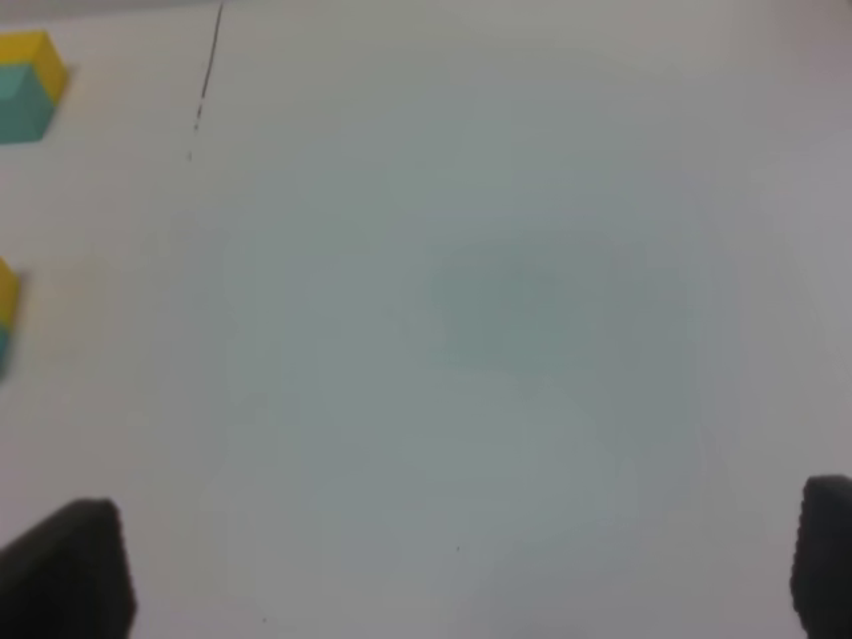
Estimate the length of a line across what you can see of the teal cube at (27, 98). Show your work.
Actual span ≈ 5.1 cm
Endpoints: (27, 64), (27, 141)
Apparent span = 141 - 64 = 77 px
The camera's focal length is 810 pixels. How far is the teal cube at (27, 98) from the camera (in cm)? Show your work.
Distance from the camera = focal length × actual span / apparent span = 810 × 5.1 / 77 = 53.6 cm
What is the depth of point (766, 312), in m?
0.433
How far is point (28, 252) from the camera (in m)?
0.497
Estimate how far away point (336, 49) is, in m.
0.611
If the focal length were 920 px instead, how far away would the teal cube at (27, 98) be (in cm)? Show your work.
Distance from the camera = focal length × actual span / apparent span = 920 × 5.1 / 77 = 60.9 cm
